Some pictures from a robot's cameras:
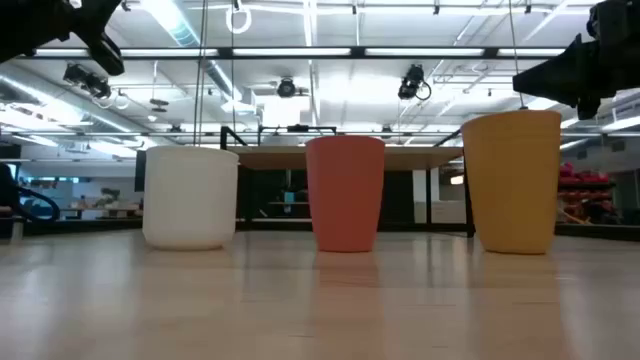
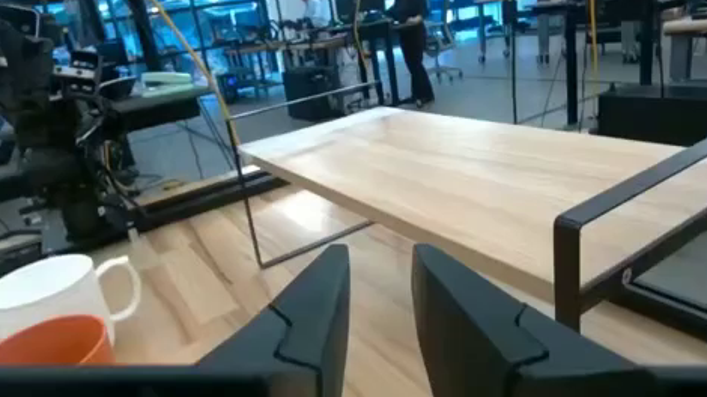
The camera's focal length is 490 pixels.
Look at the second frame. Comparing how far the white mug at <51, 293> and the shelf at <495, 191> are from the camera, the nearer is the shelf.
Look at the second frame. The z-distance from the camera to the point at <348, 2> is 371.7 cm.
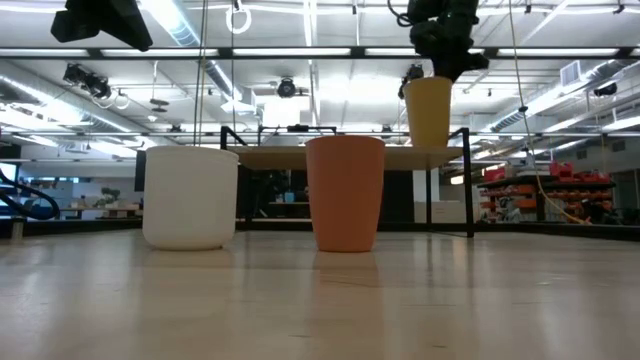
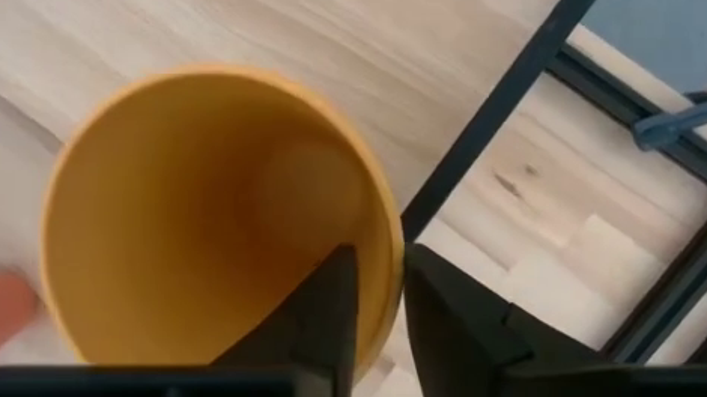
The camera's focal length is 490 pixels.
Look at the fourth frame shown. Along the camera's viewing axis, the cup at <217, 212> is 17.6 cm out.
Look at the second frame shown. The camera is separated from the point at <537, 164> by 34.3 cm.
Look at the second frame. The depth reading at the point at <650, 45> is 224.7 cm.
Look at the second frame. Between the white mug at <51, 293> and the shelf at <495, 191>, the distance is 35.5 cm.
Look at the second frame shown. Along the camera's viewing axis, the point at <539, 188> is 30.3 cm out.
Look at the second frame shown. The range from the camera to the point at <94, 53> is 55.6 cm.
